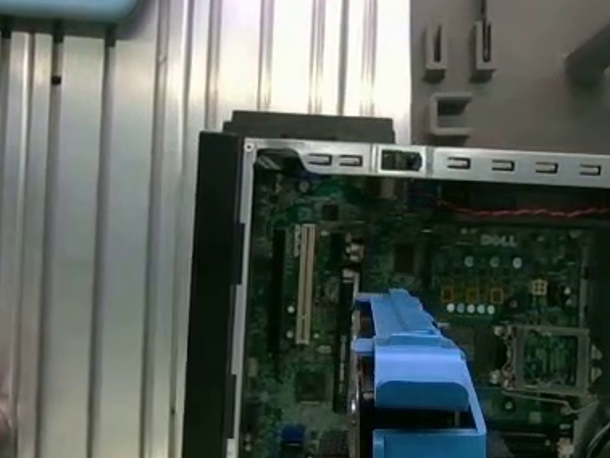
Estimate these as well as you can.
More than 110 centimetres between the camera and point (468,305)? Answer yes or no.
no
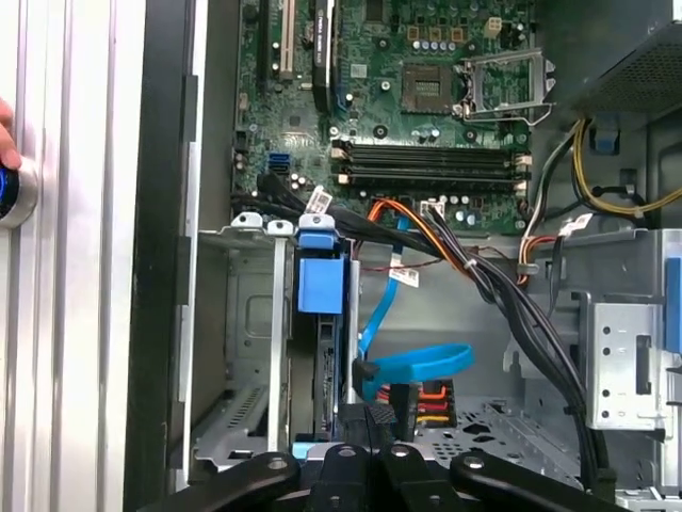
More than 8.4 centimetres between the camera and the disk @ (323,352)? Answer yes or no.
yes
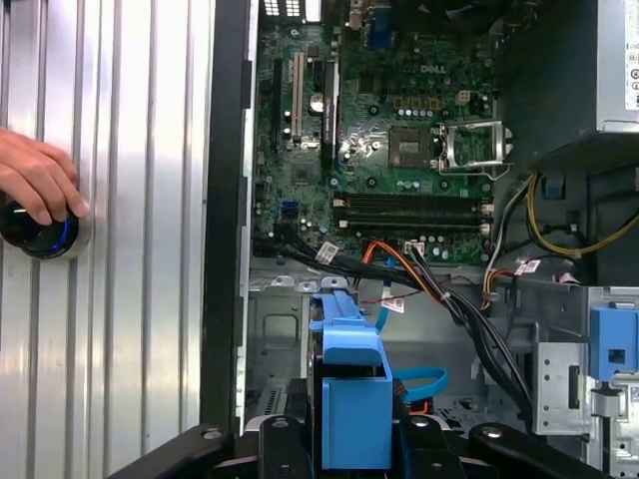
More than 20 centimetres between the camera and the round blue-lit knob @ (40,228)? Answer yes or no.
yes
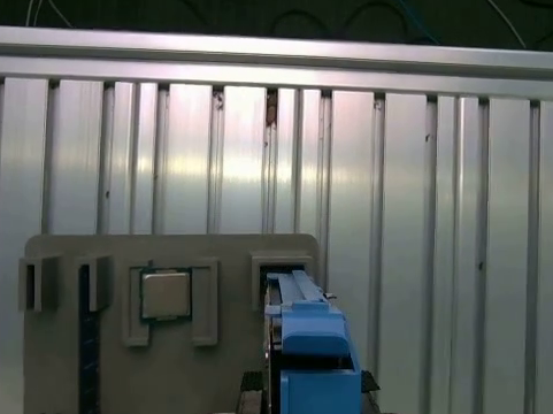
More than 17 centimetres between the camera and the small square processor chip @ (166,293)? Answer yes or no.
yes
